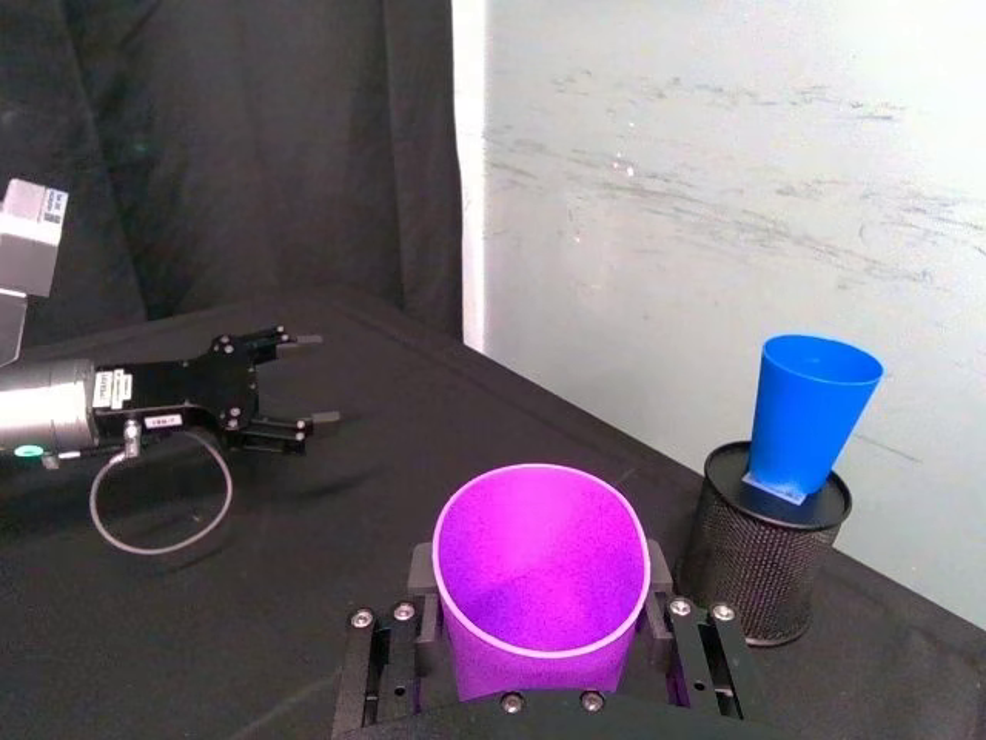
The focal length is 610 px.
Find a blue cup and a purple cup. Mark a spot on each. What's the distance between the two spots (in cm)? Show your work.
Blue cup: at (809, 440), depth ≈ 33.9 cm
Purple cup: at (539, 554), depth ≈ 17.2 cm
Difference across the image ≈ 16.6 cm
Depth difference = 33.9 − 17.2 = 16.7 cm
Distance = √(difference across the image² + depth difference²) = √(16.6² + 16.7²) = 23.5 cm
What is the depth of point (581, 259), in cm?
93.3
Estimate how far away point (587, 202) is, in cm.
89.2
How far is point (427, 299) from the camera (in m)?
1.048
